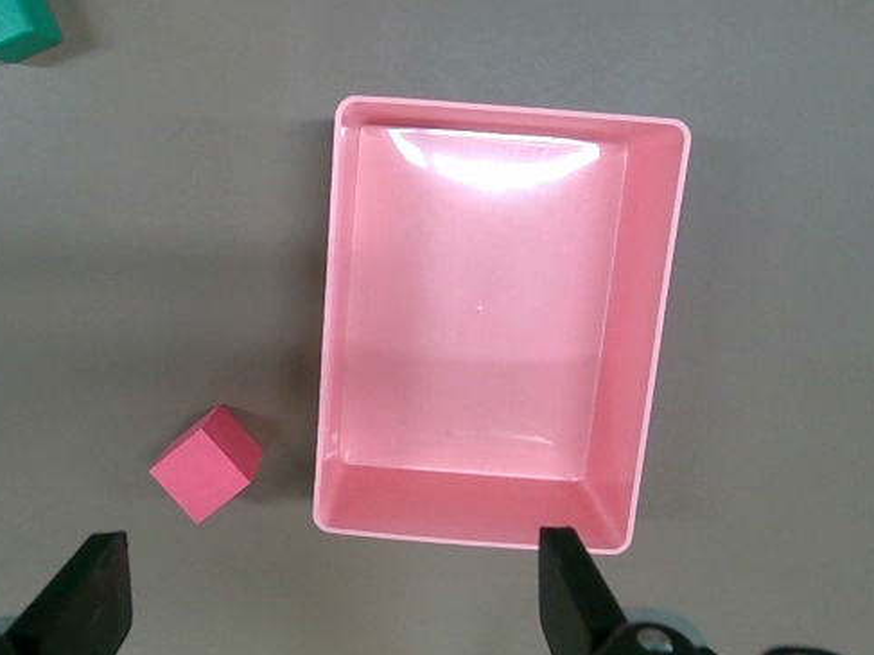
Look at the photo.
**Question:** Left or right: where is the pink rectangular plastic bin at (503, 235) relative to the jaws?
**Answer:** The pink rectangular plastic bin at (503, 235)? right.

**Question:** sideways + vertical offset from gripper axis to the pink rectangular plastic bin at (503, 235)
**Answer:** The gripper should go 4.6 inches to the right and 2.2 inches up.

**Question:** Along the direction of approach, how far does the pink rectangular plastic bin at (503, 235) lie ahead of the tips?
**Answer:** The pink rectangular plastic bin at (503, 235): 16.6 inches.

